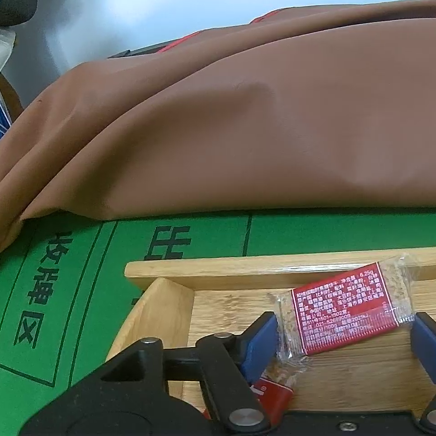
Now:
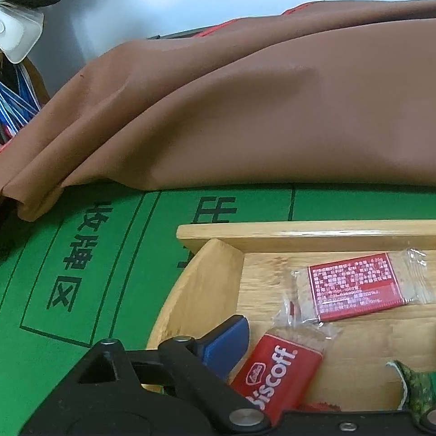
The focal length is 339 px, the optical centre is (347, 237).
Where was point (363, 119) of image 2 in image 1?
[318, 137]
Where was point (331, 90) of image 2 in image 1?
[282, 106]
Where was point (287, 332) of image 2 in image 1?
hidden
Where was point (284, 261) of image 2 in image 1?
[235, 300]
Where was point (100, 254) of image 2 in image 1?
[61, 289]
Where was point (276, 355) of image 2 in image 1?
hidden
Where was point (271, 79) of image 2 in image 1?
[217, 98]
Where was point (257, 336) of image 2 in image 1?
hidden
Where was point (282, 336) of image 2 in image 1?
hidden
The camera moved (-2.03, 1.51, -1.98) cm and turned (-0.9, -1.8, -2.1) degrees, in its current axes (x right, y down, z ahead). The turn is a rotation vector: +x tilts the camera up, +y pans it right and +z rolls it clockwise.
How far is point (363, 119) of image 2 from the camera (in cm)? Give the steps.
Same point in image 1: (318, 137)
Lens distortion: too large to triangulate
Depth by eye ≈ 22.2 cm
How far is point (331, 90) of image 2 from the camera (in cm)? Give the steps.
Same point in image 1: (282, 106)
Lens distortion: too large to triangulate
Depth by eye ≈ 21.7 cm
